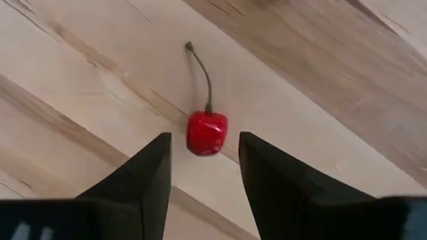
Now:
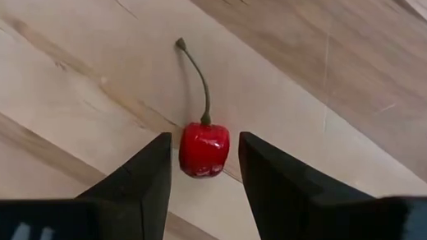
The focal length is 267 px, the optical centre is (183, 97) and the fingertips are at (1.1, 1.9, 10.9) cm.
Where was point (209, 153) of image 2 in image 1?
[211, 135]
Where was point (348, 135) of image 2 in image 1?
[329, 124]
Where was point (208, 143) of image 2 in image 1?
[210, 127]
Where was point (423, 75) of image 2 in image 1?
[389, 73]
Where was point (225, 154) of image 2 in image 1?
[223, 136]
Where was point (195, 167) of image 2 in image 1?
[199, 147]
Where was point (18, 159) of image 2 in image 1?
[54, 140]
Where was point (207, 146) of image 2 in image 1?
[209, 130]
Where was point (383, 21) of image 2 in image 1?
[355, 29]
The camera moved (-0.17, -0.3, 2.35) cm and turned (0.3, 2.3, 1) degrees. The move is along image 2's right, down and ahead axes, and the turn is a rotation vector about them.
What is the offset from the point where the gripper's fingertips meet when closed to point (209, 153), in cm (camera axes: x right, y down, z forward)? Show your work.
In image 1: (211, 135)
Lens distortion: small
With the camera's turn undone = (211, 135) rotated by (-0.3, -2.3, -1) degrees = (201, 136)
Disparity in y = 136 − 153 = -17 px
Pixels from centre = 136 − 97 = 39 px
Depth = (focal length × move down − pixels from centre × move ahead) ÷ disparity = (267 × (-0.3) − 39 × 2.35) ÷ (-17) = (-80.1 − 91.65) ÷ (-17) = -171.75 ÷ (-17) = 10.1 cm
Right of the camera = (x − centre x) × depth ÷ focal length = (209 − 183) × 10.1 ÷ 267 = 1.0 cm
Down from the camera = (y − centre y) × depth ÷ focal length = (153 − 97) × 10.1 ÷ 267 = 2.1 cm
Offset = (right, down, depth) − fingertips = (1.0, 2.1, 10.1) − (1.1, 1.9, 10.9) = (-0.1, 0.2, -0.8) cm
Between the fingers? yes
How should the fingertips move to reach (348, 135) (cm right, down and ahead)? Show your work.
In image 1: (329, 124)
Lens distortion: small
With the camera's turn undone = (329, 124) rotated by (-0.3, -2.3, -1) degrees = (316, 122)
Disparity in x = 316 − 348 = -32 px
Pixels from centre = 316 − 183 = 133 px
Depth = (focal length × move right − pixels from centre × move ahead) ÷ disparity = (267 × (-0.17) − 133 × 2.35) ÷ (-32) = (-45.39 − 312.55) ÷ (-32) = -357.94 ÷ (-32) = 11.2 cm
Right of the camera = (x − centre x) × depth ÷ focal length = (348 − 183) × 11.2 ÷ 267 = 6.9 cm
Down from the camera = (y − centre y) × depth ÷ focal length = (135 − 97) × 11.2 ÷ 267 = 1.6 cm
Offset = (right, down, depth) − fingertips = (6.9, 1.6, 11.2) − (1.1, 1.9, 10.9) = (5.8, -0.3, 0.3) cm
Between the fingers? no
